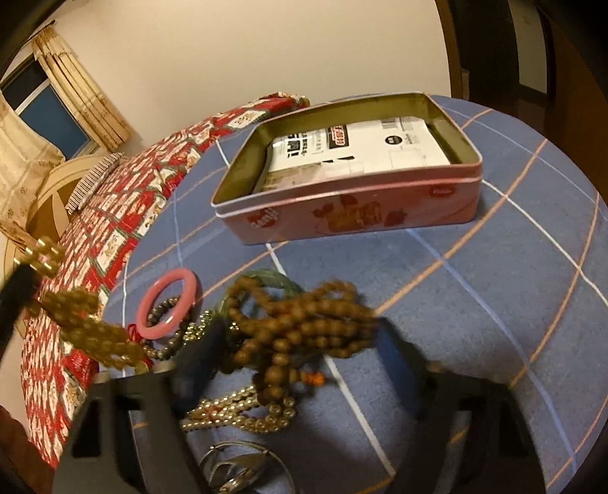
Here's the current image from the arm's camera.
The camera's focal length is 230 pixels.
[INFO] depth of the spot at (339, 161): 22 cm
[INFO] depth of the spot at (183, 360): 7 cm
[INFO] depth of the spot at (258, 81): 118 cm
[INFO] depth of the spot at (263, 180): 24 cm
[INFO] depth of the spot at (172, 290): 20 cm
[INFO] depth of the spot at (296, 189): 14 cm
